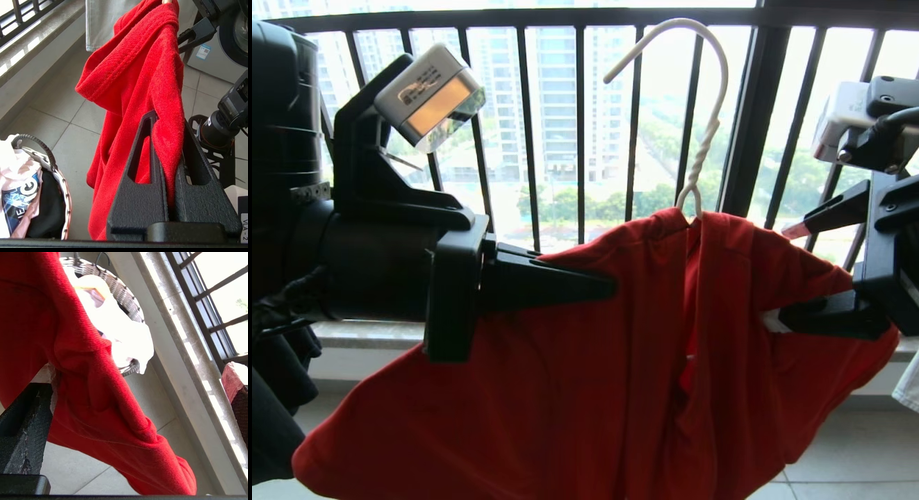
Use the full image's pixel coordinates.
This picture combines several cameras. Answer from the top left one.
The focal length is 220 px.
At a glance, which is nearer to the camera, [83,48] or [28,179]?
[28,179]

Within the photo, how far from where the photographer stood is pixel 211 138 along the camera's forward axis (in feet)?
1.921

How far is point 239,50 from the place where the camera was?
3.415 feet

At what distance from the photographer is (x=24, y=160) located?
0.765 metres

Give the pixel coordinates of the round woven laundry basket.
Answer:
(59, 179)

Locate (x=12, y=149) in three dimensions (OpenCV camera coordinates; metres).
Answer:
(-0.368, 0.083, 0.772)

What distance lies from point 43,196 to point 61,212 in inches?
3.18

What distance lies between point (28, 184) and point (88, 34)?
2.108 ft

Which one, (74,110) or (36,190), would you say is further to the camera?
(74,110)

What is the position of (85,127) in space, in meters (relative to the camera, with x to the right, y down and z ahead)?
(-0.245, 0.022, 1.459)

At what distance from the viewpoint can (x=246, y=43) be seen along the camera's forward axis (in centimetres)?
106.9

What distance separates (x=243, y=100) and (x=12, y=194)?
692 millimetres

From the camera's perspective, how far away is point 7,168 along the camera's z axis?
2.418 feet

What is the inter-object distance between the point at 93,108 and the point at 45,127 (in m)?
0.334

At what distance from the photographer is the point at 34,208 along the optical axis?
68.8 centimetres

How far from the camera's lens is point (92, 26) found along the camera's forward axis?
95.8 cm

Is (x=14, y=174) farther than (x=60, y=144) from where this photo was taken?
No

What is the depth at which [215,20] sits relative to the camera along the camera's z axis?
34.2 cm
